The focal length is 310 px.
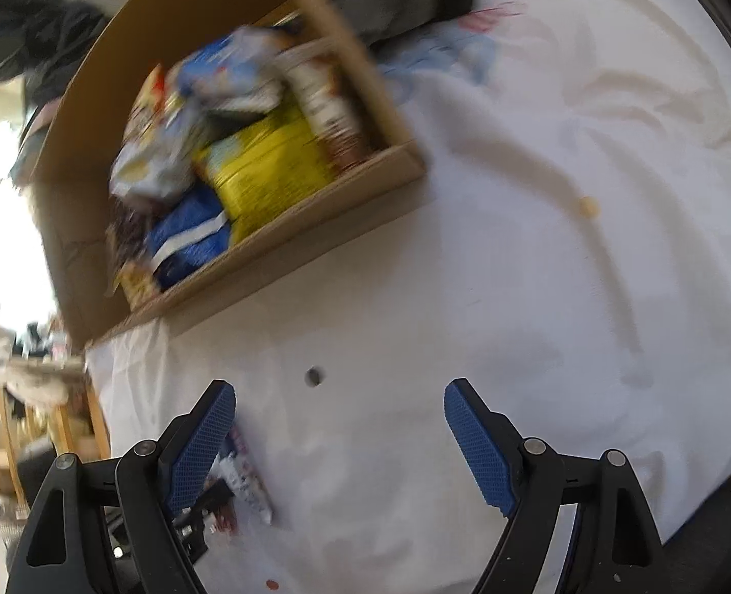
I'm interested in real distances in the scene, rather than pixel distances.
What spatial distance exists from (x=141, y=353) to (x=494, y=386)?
12.16 inches

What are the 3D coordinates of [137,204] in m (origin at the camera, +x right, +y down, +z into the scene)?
(-0.140, -0.059, 0.151)

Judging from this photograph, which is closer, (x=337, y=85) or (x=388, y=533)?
(x=337, y=85)

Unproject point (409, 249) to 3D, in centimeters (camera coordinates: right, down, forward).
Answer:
(2.2, -2.4, 15.8)

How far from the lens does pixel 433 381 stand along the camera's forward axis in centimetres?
14.4

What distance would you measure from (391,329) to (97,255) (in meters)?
0.268

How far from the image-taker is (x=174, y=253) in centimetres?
18.0

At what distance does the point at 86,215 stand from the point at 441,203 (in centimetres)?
30.6

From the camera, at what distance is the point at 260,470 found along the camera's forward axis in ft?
0.580

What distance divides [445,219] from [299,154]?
7.9 cm

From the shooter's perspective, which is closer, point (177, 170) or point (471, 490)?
point (471, 490)

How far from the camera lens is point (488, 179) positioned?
144mm

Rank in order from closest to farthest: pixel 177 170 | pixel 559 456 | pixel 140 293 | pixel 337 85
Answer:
pixel 559 456
pixel 337 85
pixel 177 170
pixel 140 293

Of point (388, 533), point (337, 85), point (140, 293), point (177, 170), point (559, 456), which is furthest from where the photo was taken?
point (140, 293)

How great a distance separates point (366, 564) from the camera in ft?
0.440

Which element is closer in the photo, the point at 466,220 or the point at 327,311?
the point at 466,220

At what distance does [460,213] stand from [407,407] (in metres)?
0.099

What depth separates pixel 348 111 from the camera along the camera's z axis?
0.122 metres

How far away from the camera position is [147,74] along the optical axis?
0.150m

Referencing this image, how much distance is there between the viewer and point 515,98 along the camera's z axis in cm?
13.7

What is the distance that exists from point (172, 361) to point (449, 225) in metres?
0.239

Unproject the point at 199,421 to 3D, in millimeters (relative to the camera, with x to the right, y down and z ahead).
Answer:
(-50, 38, 80)

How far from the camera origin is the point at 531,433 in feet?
0.389
